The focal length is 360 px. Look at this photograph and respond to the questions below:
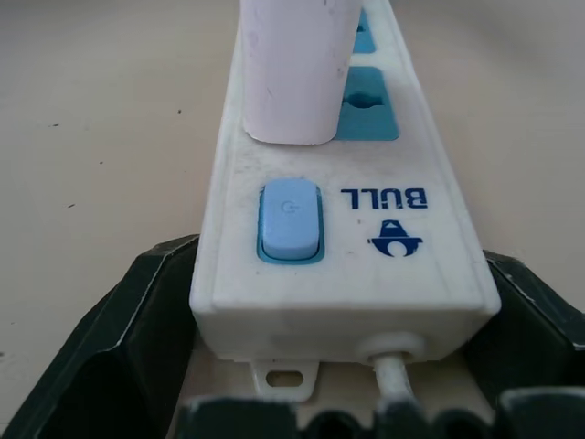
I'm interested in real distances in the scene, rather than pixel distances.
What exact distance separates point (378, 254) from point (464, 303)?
0.67 inches

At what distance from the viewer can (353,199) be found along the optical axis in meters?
0.078

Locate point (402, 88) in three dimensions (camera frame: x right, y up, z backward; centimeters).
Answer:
(3.3, 3.8, -10.4)

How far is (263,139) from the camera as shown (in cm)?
8.8

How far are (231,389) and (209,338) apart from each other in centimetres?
2.0

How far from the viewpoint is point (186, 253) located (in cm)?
8.2

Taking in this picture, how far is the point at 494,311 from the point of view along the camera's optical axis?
0.064m

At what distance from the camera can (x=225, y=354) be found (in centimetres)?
7.6

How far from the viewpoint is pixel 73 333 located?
0.059 metres

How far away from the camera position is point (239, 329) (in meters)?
0.068

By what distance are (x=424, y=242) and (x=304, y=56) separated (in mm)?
44

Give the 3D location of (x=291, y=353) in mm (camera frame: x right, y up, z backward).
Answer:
(1, -28, -75)

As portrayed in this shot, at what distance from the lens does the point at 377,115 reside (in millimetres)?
95

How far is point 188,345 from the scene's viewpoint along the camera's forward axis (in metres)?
0.081

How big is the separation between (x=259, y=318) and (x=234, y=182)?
0.031m

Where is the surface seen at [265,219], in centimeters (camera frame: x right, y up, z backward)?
(-0.4, 0.0, -7.1)

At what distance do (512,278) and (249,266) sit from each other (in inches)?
2.02
